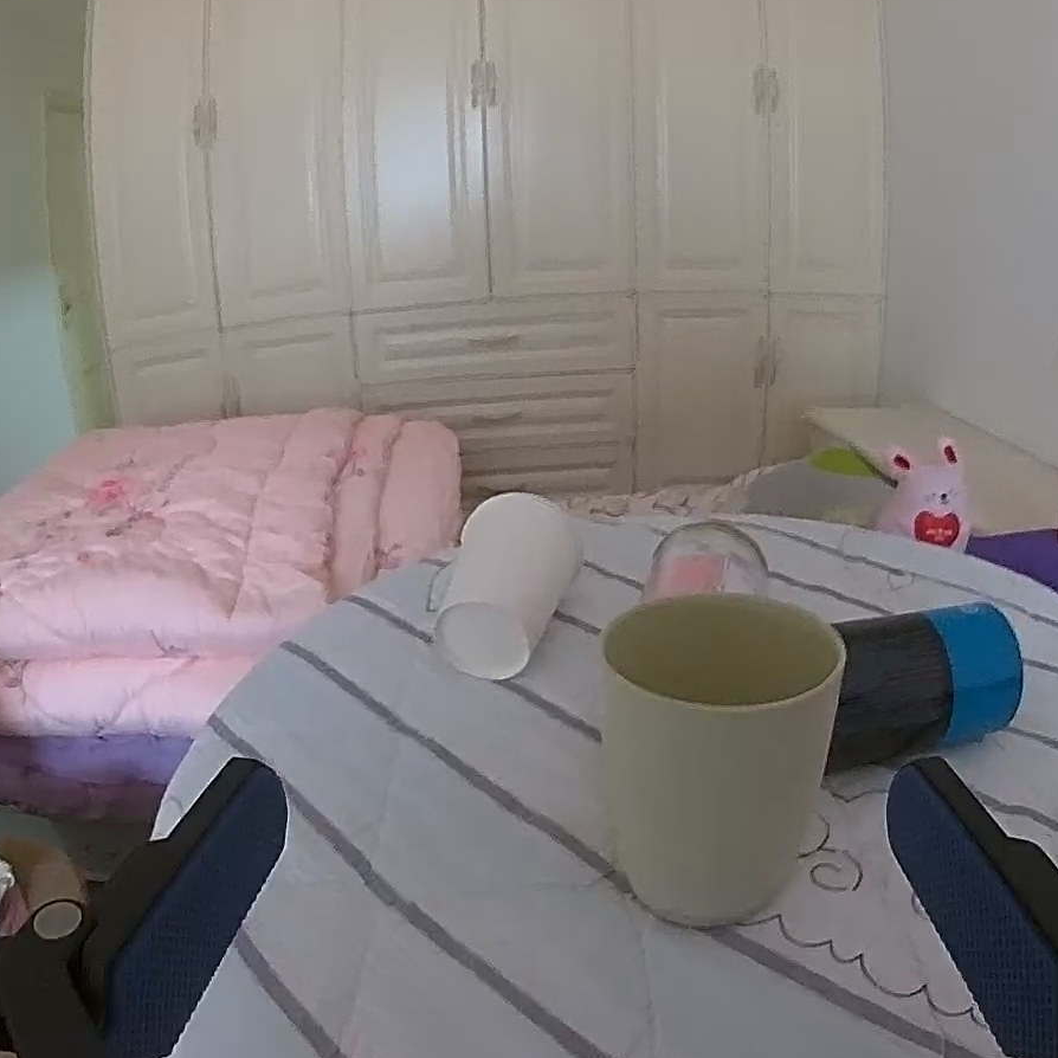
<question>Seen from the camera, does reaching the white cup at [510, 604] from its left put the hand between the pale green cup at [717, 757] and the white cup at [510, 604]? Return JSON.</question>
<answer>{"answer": "no"}</answer>
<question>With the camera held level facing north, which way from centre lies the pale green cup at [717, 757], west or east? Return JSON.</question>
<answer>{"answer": "east"}</answer>
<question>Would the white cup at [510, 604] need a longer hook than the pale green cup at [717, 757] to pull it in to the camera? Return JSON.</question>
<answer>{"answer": "yes"}</answer>
